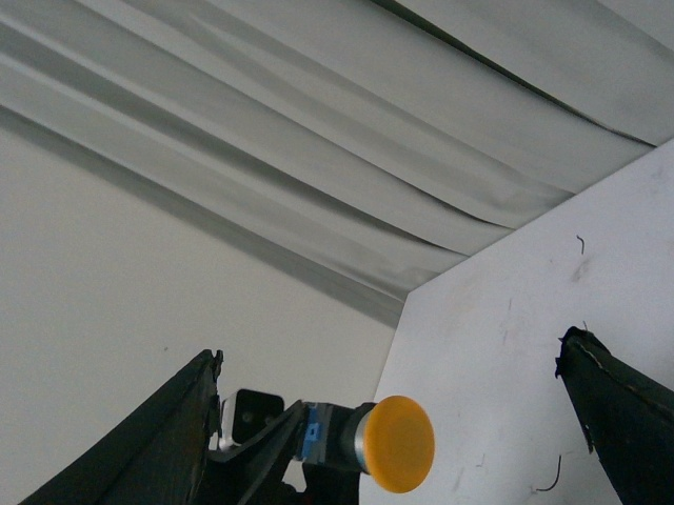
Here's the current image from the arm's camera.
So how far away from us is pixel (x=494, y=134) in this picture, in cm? It's about 48.4cm away.
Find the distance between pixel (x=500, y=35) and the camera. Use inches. It's 14.8in away.
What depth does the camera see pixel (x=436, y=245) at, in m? Roughly 0.762m from the viewpoint.
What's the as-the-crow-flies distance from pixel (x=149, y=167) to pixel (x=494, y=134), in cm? Roughly 63.5cm in a straight line.
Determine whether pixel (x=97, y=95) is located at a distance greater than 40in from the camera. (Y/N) N
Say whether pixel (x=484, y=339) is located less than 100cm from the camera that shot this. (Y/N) Y
